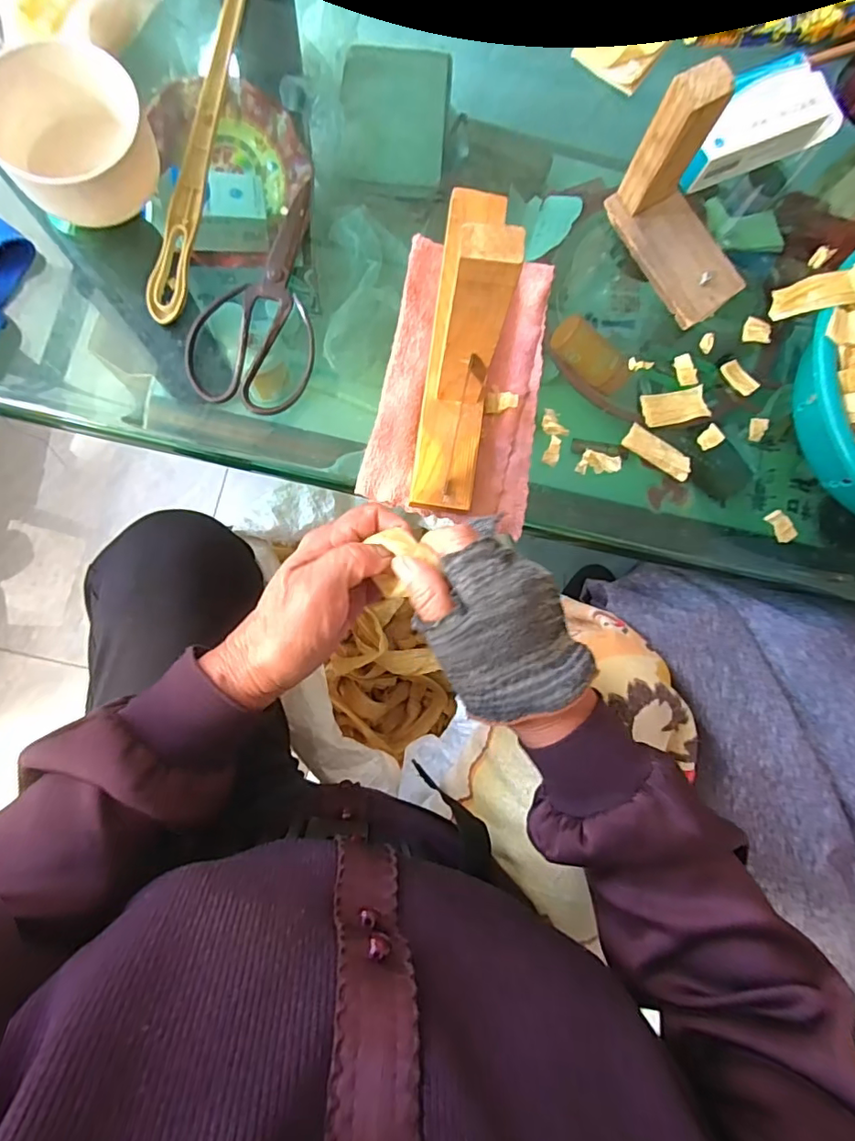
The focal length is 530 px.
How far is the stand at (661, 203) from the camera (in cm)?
40.5
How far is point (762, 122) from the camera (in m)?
0.446
